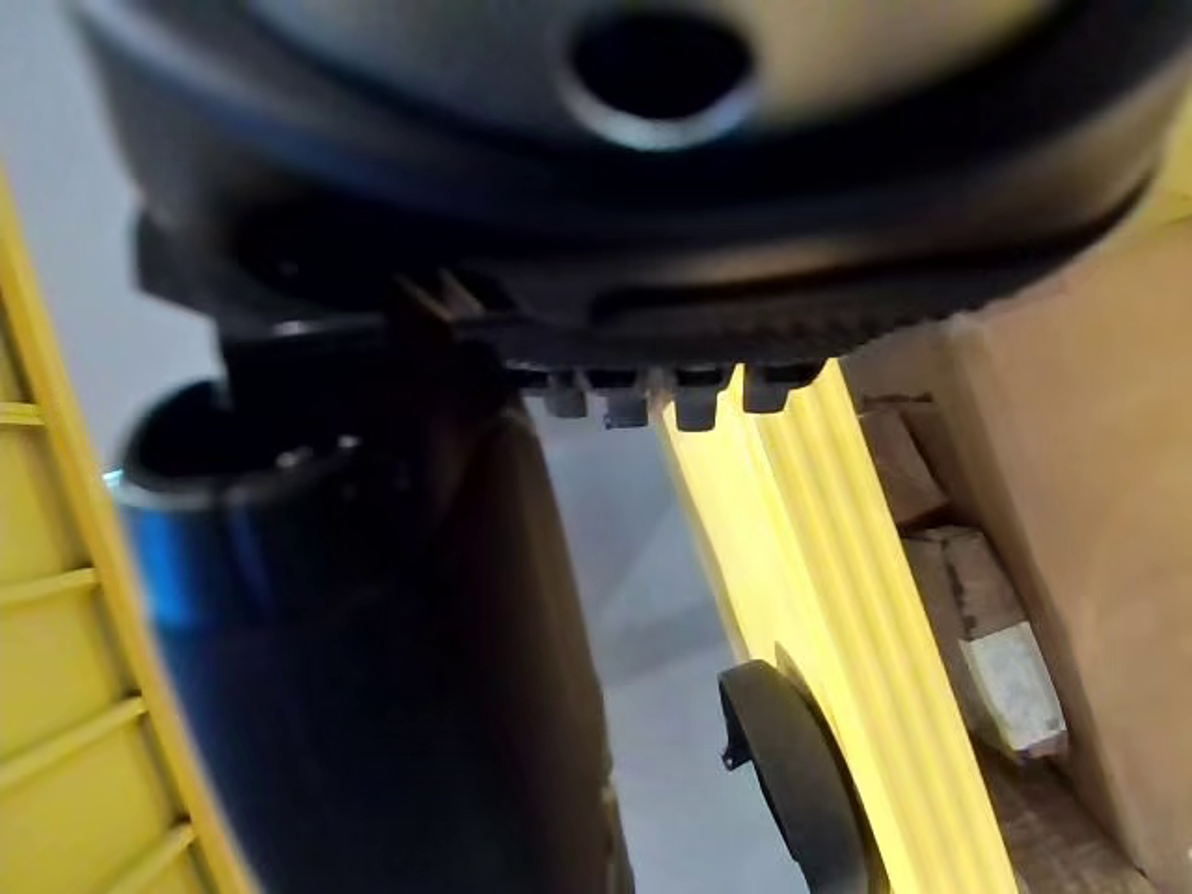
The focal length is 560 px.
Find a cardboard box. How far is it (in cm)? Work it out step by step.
Location: (982, 632)
Edge pixels: (946, 528), (1028, 757)
Size in the image = √((1028 - 946)² + (757 - 528)²) = 243 px
True size ≈ 20.6 cm
Depth = focal length · true size / size in the image = 560 · 20.6 / 243 = 47.5 cm
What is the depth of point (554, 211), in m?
0.050
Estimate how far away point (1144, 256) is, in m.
0.401
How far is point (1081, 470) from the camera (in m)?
0.417
